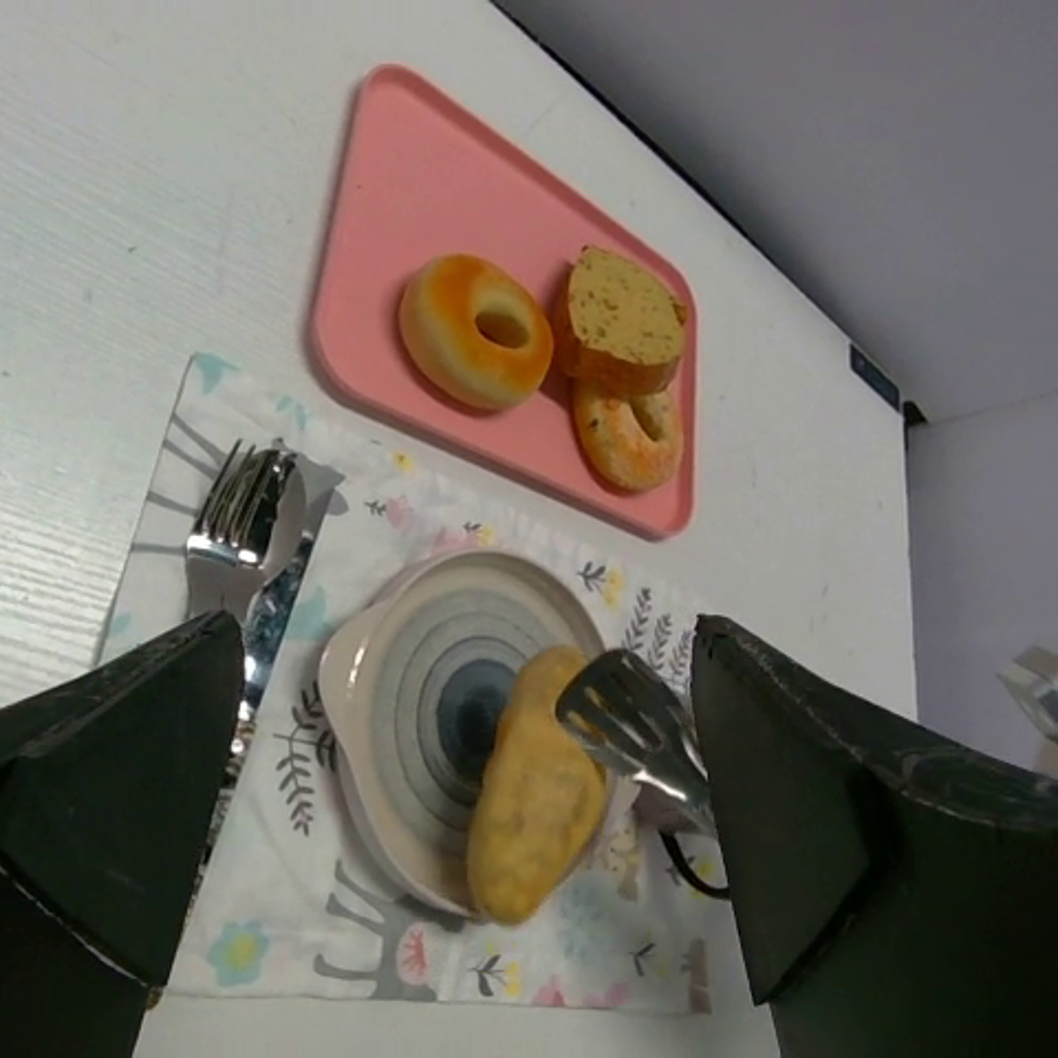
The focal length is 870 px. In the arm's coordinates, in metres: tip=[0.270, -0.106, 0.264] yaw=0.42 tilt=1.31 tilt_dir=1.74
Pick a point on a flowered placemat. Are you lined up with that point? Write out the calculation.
Flowered placemat: at (298, 915)
Where the gripper would land if it went straight down: (31, 734)
Error right in the image ≈ 0.118 m
Error up in the image ≈ -0.068 m
Image right, in the arm's axes = (cos(yaw), sin(yaw)) = (cos(0.42), sin(0.42)) = (0.913, 0.408)
Image up, in the arm's axes = (-sin(yaw), cos(yaw)) = (-0.408, 0.913)
Move = error right × image right + error up × image up = 0.118 × (0.913, 0.408) + (-0.068) × (-0.408, 0.913) = (0.135, -0.014) m
Target = tip + move = (0.270, -0.106) + (0.135, -0.014) = (0.405, -0.120) m
Length of the move = √(0.135² + (-0.014)²) = 0.136 m
Lined up (within 0.02 m)? 0.136 ≥ 0.02, so no
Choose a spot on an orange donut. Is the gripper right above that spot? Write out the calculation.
Orange donut: at (474, 331)
Where the gripper would land if it went straight down: (31, 734)
Error right in the image ≈ 0.172 m
Error up in the image ≈ 0.224 m
Image right, in the arm's axes = (cos(yaw), sin(yaw)) = (cos(0.42), sin(0.42)) = (0.913, 0.408)
Image up, in the arm's axes = (-sin(yaw), cos(yaw)) = (-0.408, 0.913)
Move = error right × image right + error up × image up = 0.172 × (0.913, 0.408) + 0.224 × (-0.408, 0.913) = (0.066, 0.275) m
Target = tip + move = (0.270, -0.106) + (0.066, 0.275) = (0.336, 0.169) m
Length of the move = √(0.066² + 0.275²) = 0.283 m
Lined up (within 0.02 m)? 0.283 ≥ 0.02, so no
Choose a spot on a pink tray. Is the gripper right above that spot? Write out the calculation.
Pink tray: at (435, 186)
Where the gripper would land if it went straight down: (31, 734)
Error right in the image ≈ 0.166 m
Error up in the image ≈ 0.338 m
Image right, in the arm's axes = (cos(yaw), sin(yaw)) = (cos(0.42), sin(0.42)) = (0.913, 0.408)
Image up, in the arm's axes = (-sin(yaw), cos(yaw)) = (-0.408, 0.913)
Move = error right × image right + error up × image up = 0.166 × (0.913, 0.408) + 0.338 × (-0.408, 0.913) = (0.014, 0.376) m
Target = tip + move = (0.270, -0.106) + (0.014, 0.376) = (0.284, 0.270) m
Length of the move = √(0.014² + 0.376²) = 0.376 m
Lined up (within 0.02 m)? 0.376 ≥ 0.02, so no
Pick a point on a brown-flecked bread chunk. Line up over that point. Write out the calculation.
Brown-flecked bread chunk: at (616, 320)
Where the gripper would land if it went straight down: (31, 734)
Error right in the image ≈ 0.276 m
Error up in the image ≈ 0.270 m
Image right, in the arm's axes = (cos(yaw), sin(yaw)) = (cos(0.42), sin(0.42)) = (0.913, 0.408)
Image up, in the arm's axes = (-sin(yaw), cos(yaw)) = (-0.408, 0.913)
Move = error right × image right + error up × image up = 0.276 × (0.913, 0.408) + 0.270 × (-0.408, 0.913) = (0.142, 0.359) m
Target = tip + move = (0.270, -0.106) + (0.142, 0.359) = (0.412, 0.253) m
Length of the move = √(0.142² + 0.359²) = 0.386 m
Lined up before the move (within 0.02 m)? 0.386 ≥ 0.02, so no
